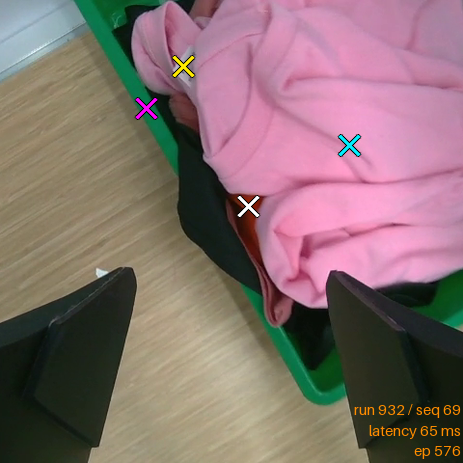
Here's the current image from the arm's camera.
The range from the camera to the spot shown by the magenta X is twenty-six centimetres.
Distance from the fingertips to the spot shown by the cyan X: thirteen centimetres.
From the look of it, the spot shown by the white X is twenty-seven centimetres from the camera.
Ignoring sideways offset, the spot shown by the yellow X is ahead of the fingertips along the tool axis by sixteen centimetres.
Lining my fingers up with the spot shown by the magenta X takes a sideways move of six centimetres to the left.
